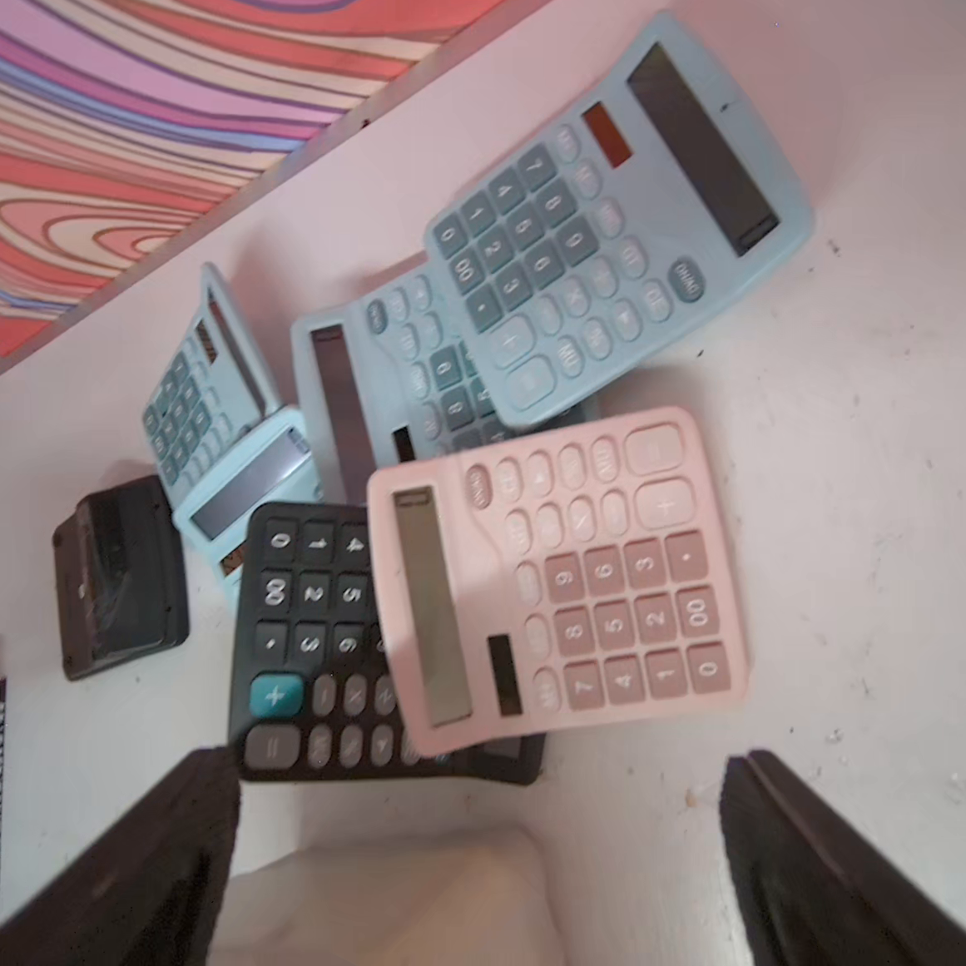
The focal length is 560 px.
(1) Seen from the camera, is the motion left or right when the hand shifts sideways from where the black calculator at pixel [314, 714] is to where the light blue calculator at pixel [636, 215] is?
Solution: Right.
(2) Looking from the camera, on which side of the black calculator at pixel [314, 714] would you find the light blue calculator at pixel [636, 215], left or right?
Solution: Right.
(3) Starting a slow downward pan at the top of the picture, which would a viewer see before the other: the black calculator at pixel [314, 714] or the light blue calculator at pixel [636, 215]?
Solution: The light blue calculator.
